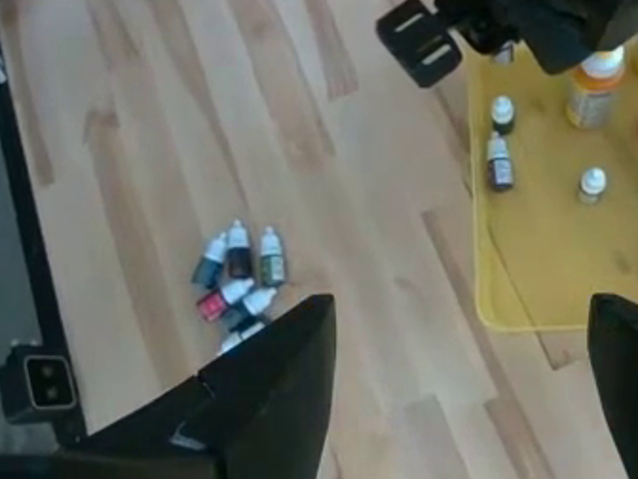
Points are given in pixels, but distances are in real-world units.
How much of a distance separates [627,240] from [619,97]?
0.121 metres

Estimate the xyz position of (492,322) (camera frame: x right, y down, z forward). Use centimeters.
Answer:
(13.4, 6.3, 46.1)

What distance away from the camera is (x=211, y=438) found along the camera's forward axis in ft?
0.208

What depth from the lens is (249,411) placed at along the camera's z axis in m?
0.069

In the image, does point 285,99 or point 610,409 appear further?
point 285,99

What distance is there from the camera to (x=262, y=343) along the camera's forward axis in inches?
3.42

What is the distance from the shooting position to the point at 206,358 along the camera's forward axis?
523 mm

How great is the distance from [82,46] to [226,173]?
215mm

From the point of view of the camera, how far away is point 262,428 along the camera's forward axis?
0.231ft

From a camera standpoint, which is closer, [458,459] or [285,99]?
[458,459]

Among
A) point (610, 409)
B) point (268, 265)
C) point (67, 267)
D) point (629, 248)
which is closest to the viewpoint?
point (610, 409)

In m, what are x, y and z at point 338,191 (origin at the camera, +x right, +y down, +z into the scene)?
(0.019, -0.041, 0.525)

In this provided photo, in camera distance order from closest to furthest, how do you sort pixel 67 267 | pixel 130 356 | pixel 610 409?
1. pixel 610 409
2. pixel 130 356
3. pixel 67 267

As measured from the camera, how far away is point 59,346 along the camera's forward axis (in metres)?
0.562

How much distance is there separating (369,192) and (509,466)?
0.784 feet

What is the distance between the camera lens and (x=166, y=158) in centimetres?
58.0

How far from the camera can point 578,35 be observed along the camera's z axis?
0.322 meters

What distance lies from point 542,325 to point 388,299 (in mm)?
121

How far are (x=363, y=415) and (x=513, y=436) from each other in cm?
11.3

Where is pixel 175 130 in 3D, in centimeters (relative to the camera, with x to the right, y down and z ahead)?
(-12.7, -10.0, 58.5)

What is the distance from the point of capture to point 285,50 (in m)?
0.573

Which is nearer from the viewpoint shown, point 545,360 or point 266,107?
point 545,360

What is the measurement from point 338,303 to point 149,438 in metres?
0.440
